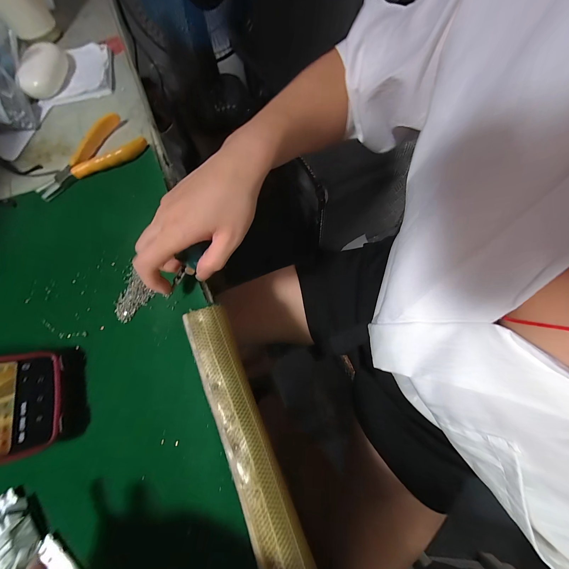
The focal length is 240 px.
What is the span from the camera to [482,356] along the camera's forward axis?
165 millimetres

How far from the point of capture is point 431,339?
0.639 feet

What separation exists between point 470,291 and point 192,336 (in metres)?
0.238

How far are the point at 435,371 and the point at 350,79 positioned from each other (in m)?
0.283

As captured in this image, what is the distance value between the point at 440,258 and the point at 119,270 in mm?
314

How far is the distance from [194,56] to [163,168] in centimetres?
63.8

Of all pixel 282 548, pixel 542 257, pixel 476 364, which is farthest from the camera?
pixel 282 548

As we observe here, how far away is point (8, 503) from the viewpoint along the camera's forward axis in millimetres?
197

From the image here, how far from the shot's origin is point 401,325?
219 mm

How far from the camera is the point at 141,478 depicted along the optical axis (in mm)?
206

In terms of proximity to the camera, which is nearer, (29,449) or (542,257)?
(542,257)

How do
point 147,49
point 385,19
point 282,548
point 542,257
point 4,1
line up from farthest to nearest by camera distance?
1. point 147,49
2. point 4,1
3. point 385,19
4. point 282,548
5. point 542,257

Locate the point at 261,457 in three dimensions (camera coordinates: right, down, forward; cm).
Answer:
(-2.0, 14.8, 20.9)

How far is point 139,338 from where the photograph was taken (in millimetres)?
247

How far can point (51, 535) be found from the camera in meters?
0.195

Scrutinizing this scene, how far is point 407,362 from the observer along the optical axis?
0.208 meters

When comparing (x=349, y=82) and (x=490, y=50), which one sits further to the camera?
(x=349, y=82)

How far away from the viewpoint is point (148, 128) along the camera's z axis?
350 mm

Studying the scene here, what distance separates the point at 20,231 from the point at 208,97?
767 mm

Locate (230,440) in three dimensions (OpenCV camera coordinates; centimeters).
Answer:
(-4.7, 13.5, 21.2)

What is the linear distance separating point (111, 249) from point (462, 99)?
0.351m

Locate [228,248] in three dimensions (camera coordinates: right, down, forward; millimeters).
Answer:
(-49, -32, 215)

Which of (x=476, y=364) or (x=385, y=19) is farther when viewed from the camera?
(x=385, y=19)
